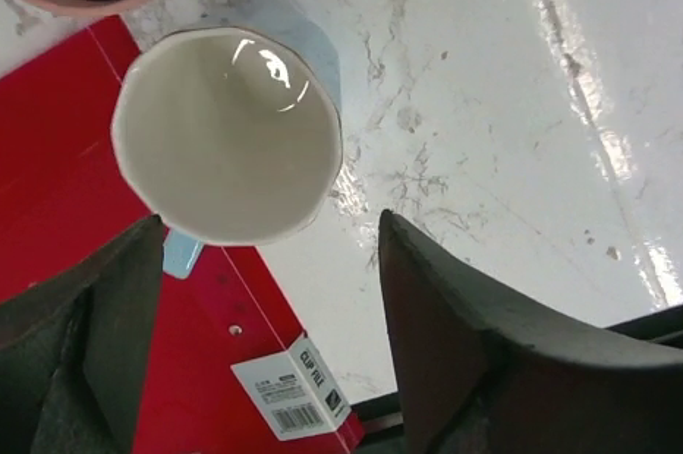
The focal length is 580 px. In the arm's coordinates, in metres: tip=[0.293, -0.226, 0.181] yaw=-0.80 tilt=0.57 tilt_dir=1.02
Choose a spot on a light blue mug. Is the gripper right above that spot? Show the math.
Light blue mug: at (227, 138)
Going straight down, the gripper lands at: (322, 89)
Error right in the picture ≈ -0.042 m
Error up in the picture ≈ -0.016 m
Picture right, in the arm's axes = (cos(yaw), sin(yaw)) = (cos(-0.80), sin(-0.80)) = (0.697, -0.717)
Picture up, in the arm's axes = (-sin(yaw), cos(yaw)) = (0.717, 0.697)
Move = error right * picture right + error up * picture up = -0.042 * (0.697, -0.717) + (-0.016) * (0.717, 0.697) = (-0.041, 0.019) m
Goal = tip + move = (0.293, -0.226) + (-0.041, 0.019) = (0.252, -0.207) m
Distance to move = sqrt((-0.041)^2 + 0.019^2) = 0.045 m
Lined up (within 0.02 m)? 0.045 >= 0.02, so no
